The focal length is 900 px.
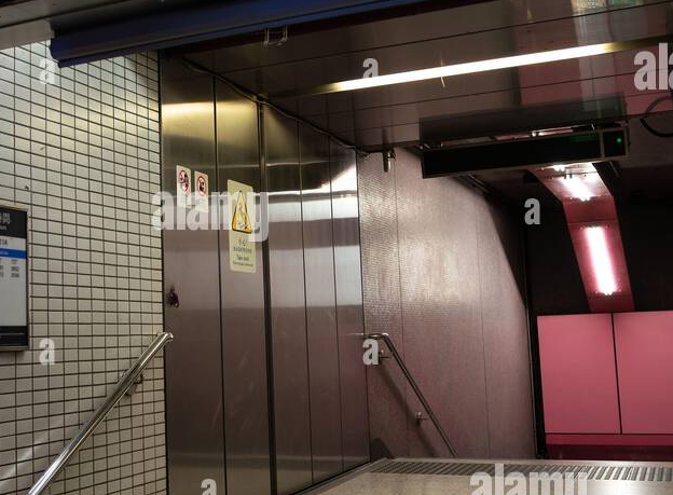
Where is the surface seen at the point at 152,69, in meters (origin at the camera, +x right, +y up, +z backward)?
(-0.93, 0.90, -4.48)

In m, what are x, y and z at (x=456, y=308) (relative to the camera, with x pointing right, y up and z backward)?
(1.19, -0.62, -9.32)

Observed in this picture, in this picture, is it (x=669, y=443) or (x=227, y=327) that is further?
(x=669, y=443)

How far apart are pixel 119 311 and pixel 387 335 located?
11.6ft

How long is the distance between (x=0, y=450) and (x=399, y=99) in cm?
346

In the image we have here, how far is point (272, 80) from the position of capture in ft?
17.4

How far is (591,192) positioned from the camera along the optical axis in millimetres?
9712

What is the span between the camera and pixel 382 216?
759cm

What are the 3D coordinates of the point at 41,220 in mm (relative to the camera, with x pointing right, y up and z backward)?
(-1202, 111, -3551)

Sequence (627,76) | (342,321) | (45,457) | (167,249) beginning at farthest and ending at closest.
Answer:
(342,321), (627,76), (167,249), (45,457)

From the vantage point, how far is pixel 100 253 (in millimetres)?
3930

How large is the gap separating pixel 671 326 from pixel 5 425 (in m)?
10.8

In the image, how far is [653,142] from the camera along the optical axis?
8438 mm

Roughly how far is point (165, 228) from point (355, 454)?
288cm

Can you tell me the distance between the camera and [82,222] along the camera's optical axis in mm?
3813

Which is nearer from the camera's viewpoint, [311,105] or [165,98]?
[165,98]

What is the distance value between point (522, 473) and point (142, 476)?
3.06m

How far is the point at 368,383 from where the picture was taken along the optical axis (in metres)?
6.99

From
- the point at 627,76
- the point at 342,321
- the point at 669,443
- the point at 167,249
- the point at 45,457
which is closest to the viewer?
the point at 45,457

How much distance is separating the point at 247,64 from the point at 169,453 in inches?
83.9

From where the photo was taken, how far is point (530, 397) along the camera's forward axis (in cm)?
1249

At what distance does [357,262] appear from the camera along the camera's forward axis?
23.0ft

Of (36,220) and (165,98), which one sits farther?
(165,98)
